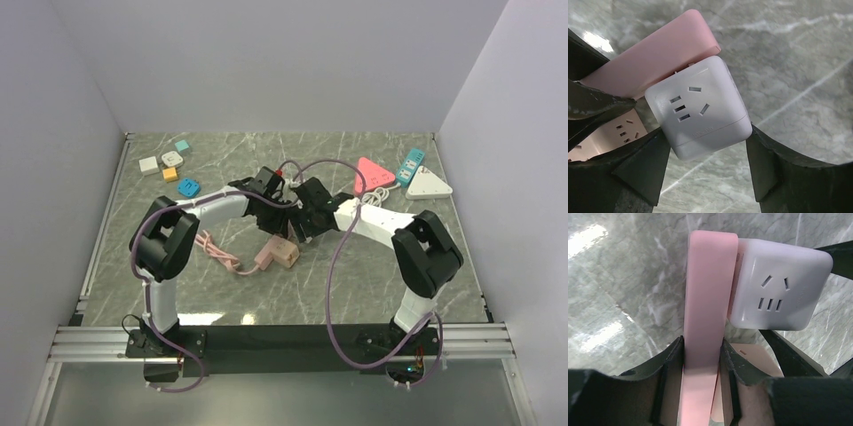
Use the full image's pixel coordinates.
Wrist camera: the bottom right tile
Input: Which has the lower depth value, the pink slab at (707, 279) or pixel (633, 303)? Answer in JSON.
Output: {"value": "pink slab at (707, 279)"}
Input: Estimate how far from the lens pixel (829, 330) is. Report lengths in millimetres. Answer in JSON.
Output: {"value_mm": 255}
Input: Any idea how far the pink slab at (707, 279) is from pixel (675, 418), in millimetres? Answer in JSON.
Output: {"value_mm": 90}
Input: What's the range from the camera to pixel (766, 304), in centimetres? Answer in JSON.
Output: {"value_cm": 11.0}
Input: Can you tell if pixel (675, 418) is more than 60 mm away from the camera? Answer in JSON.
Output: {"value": true}
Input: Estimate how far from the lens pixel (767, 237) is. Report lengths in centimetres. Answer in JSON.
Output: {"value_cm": 15.4}
